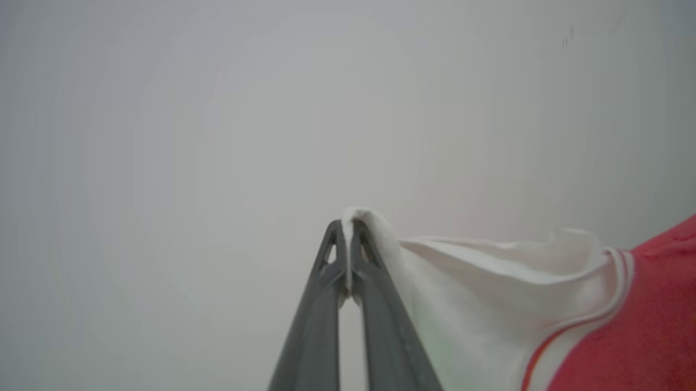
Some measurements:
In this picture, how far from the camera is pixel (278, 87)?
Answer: 39 cm
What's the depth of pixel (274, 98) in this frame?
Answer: 39 cm
